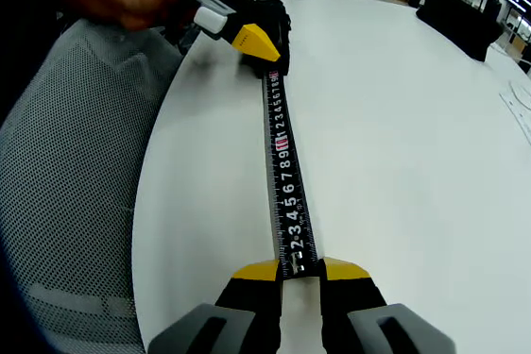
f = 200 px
Estimate how far from the lens the black tape measure is.
[a] 12cm [b] 7cm
a
For my lab report, what is the width of the black tape measure?
[a] 2cm [b] 1cm [c] 10cm [d] 5cm
a
